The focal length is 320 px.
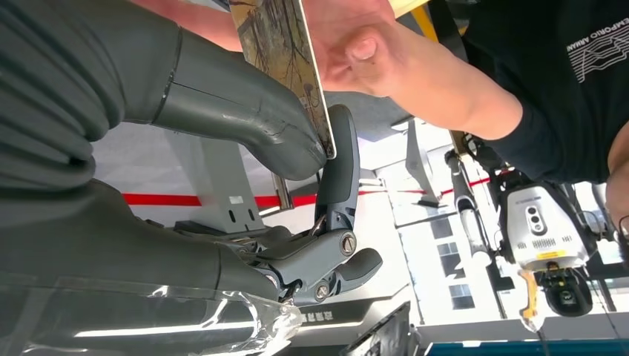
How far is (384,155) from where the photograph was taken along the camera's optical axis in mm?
4504

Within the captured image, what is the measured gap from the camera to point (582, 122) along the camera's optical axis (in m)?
0.56

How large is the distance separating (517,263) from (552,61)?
4.180 feet

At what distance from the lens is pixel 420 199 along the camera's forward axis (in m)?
3.39

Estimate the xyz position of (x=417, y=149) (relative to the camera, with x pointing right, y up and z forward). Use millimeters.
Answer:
(1115, 352, 3456)

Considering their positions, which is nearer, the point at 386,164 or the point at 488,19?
the point at 488,19

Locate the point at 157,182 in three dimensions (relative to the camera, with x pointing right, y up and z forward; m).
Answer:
(-1.731, -0.010, 3.519)

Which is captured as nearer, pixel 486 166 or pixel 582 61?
pixel 582 61

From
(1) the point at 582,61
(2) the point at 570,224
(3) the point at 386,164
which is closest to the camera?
(1) the point at 582,61

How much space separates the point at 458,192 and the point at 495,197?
192 millimetres

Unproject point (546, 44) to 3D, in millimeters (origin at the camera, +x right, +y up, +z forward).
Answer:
(427, 252, 582)

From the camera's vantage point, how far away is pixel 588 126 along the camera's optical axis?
562mm

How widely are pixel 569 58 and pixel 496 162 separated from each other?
3.911ft

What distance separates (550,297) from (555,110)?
1381 mm

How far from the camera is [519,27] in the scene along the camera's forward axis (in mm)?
616

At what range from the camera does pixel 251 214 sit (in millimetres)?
1244

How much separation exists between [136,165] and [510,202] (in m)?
3.00

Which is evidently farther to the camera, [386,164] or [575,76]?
[386,164]

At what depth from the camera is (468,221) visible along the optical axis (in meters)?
1.72

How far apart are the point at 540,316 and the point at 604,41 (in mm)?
1556

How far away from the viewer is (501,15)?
0.65 metres

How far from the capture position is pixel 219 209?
113.8 centimetres

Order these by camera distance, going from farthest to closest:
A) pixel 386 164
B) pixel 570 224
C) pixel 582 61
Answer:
pixel 386 164 > pixel 570 224 > pixel 582 61
